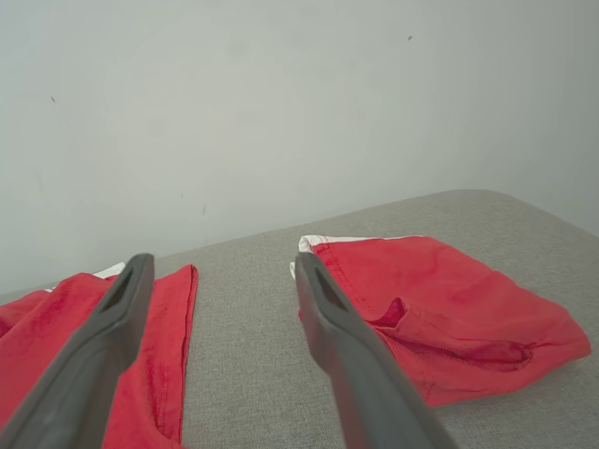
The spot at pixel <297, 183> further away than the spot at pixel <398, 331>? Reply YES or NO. YES.
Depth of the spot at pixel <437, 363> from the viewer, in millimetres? 226
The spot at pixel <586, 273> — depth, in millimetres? 358
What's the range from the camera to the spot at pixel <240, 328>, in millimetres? 319
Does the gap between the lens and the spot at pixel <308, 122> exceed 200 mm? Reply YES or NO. YES.
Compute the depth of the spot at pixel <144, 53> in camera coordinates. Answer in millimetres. 502
